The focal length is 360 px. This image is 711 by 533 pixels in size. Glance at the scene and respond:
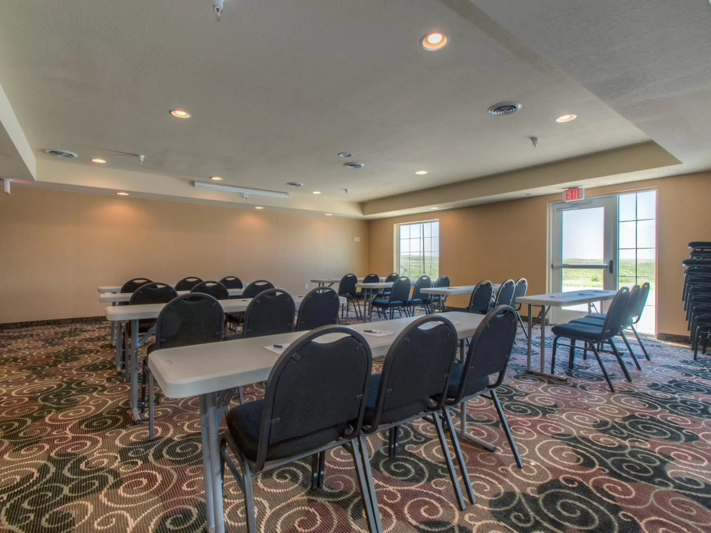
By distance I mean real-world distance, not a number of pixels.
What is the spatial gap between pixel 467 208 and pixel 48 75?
6803 mm

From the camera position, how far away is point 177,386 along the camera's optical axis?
3.74 feet

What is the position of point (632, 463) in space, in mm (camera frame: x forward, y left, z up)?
(1946, -1559, -1106)

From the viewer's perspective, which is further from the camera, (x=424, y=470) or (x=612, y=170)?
(x=612, y=170)

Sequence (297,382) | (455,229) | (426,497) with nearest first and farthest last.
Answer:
1. (297,382)
2. (426,497)
3. (455,229)

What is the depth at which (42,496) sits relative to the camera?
1.76 meters

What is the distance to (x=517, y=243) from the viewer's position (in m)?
6.71

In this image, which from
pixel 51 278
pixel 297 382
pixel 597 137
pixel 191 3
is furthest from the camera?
pixel 51 278

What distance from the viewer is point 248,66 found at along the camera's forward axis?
108 inches

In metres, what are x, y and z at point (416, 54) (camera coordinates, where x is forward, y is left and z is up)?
(2.53, -0.44, 1.51)

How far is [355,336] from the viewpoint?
48.7 inches

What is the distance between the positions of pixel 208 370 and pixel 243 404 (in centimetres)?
36

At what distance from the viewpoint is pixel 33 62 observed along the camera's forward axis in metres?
2.75

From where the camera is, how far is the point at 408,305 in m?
6.19

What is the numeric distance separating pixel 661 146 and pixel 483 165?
7.25 ft

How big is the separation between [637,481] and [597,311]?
14.4 feet

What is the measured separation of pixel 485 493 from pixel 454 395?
1.60ft

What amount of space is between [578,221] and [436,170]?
257 centimetres

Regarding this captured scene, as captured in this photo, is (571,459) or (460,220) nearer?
(571,459)

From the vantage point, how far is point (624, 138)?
4.26 m

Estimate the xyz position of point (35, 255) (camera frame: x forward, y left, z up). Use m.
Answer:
(6.28, 5.41, 0.18)

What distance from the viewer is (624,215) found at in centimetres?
539
